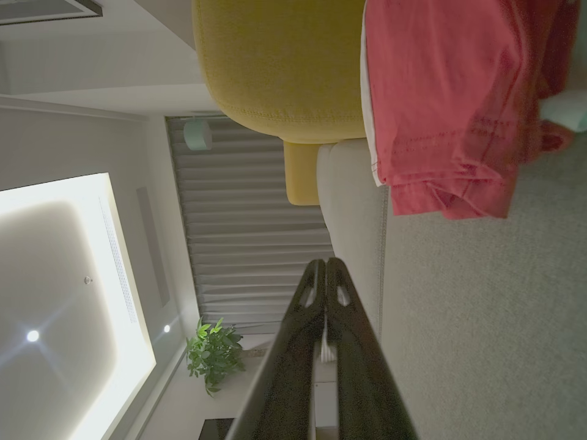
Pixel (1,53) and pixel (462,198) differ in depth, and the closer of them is pixel (462,198).
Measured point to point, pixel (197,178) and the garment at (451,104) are 4.09m apart.
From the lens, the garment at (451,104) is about 0.13m away.
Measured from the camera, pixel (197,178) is 3.99m away.
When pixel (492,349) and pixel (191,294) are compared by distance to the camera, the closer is pixel (492,349).
